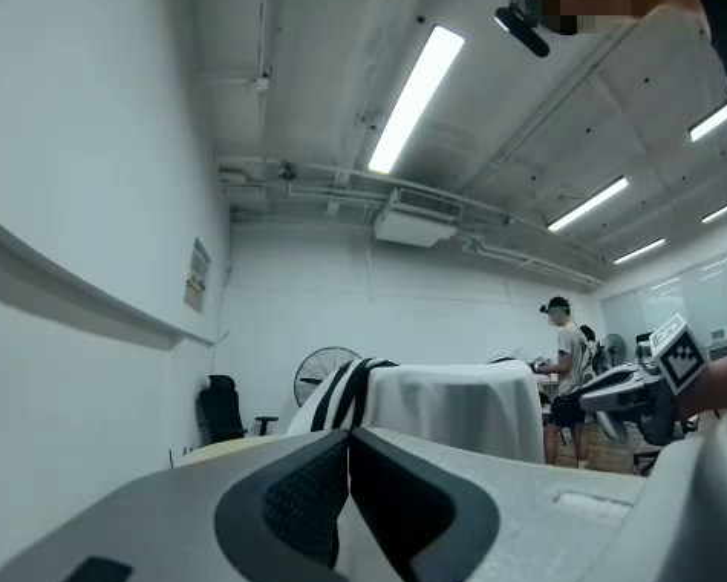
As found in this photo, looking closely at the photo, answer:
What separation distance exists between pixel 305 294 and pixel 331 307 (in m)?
0.337

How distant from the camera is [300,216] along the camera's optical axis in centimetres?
286.8

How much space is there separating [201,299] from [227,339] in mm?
587

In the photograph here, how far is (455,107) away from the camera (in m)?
1.900

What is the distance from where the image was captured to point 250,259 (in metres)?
2.549

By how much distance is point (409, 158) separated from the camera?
252.3cm

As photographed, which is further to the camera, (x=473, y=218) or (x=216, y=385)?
(x=473, y=218)

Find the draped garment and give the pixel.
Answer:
[452,409]

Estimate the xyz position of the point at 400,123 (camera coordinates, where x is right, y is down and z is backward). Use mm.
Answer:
(272, -1214, -1488)

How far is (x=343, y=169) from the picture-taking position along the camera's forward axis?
208.6cm

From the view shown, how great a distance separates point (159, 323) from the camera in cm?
116.5

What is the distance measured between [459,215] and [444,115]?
3.744ft

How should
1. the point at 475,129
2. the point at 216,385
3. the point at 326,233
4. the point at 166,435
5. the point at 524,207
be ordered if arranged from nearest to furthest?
the point at 166,435 → the point at 216,385 → the point at 475,129 → the point at 326,233 → the point at 524,207

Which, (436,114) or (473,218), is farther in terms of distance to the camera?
(473,218)

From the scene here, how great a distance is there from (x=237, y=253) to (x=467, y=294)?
326.5 cm

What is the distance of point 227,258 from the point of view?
96.72 inches

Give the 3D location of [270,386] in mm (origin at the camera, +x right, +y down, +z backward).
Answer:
(-969, 989, -2166)

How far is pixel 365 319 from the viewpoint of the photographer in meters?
2.782
